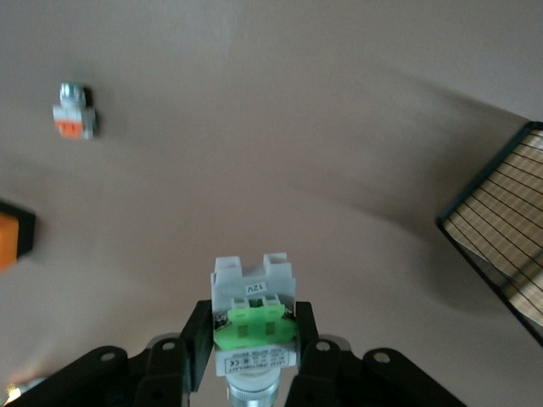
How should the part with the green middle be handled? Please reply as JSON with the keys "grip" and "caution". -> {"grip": "hold it gently by its pale plastic sides", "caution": "avoid squeezing hard or prying at the green section"}
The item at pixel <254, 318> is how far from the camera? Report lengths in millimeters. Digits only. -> 140
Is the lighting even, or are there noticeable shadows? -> There are noticeable soft shadows, including a large dark one beside the wire-framed item on the right.
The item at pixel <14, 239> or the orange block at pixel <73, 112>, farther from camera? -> item at pixel <14, 239>
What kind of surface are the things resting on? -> They're on a plain, smooth, greyish-beige surface.
